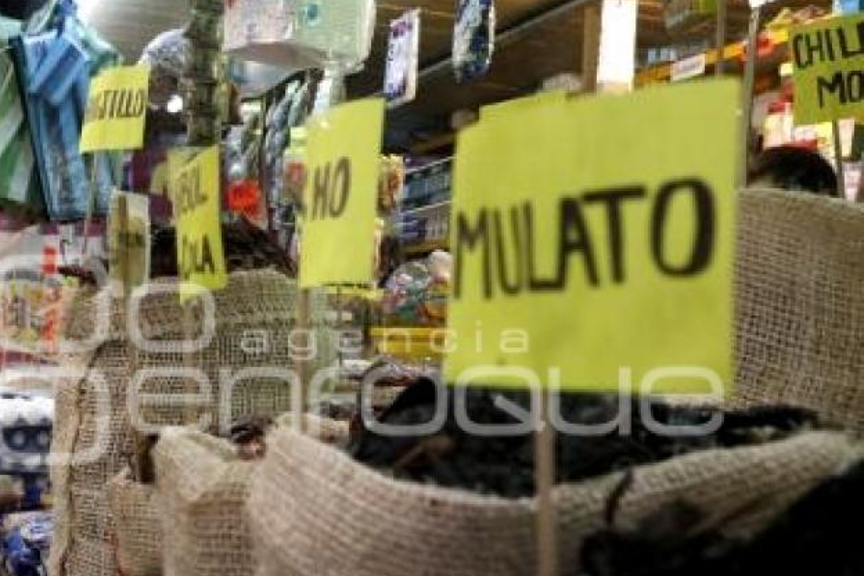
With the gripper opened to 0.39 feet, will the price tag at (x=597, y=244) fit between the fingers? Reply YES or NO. NO.
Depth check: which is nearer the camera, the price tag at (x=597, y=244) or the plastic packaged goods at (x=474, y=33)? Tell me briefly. The price tag is closest.
